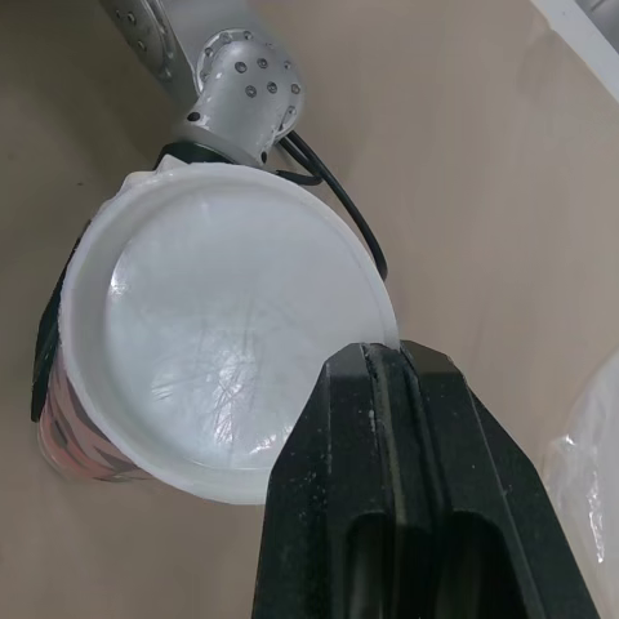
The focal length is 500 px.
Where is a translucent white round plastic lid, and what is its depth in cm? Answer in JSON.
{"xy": [218, 283], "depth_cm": 10.6}
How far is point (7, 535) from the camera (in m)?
0.202
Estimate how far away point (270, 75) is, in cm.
23.8
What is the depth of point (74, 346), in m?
0.097
